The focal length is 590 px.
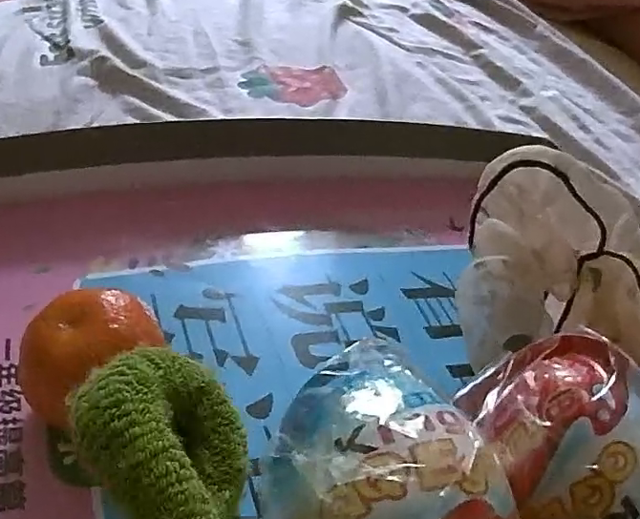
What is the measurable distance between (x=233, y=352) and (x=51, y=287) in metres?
0.068

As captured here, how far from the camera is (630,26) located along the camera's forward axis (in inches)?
27.11

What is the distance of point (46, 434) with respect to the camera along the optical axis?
142 mm

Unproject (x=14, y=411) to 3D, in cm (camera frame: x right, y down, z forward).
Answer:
(-8.5, 4.1, 14.5)

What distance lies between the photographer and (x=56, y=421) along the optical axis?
0.133 m

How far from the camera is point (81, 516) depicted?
126 mm

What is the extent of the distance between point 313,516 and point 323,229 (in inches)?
6.00

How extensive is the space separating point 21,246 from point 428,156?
0.612ft

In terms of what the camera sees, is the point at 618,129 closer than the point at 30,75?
No

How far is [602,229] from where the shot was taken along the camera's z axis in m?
0.186

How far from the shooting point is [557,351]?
132 millimetres

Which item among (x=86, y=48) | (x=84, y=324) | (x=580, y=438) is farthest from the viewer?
(x=86, y=48)

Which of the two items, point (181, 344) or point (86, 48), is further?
point (86, 48)

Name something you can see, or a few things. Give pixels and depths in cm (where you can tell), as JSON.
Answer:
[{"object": "white plastic bag", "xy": [553, 240], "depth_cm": 19.1}, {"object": "green fuzzy ring", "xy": [181, 490]}]

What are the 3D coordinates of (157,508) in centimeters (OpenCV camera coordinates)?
(-2.7, 4.1, 9.0)

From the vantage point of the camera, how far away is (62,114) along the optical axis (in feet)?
0.915

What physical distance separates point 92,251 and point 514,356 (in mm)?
146

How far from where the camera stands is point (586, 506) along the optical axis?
0.106 metres
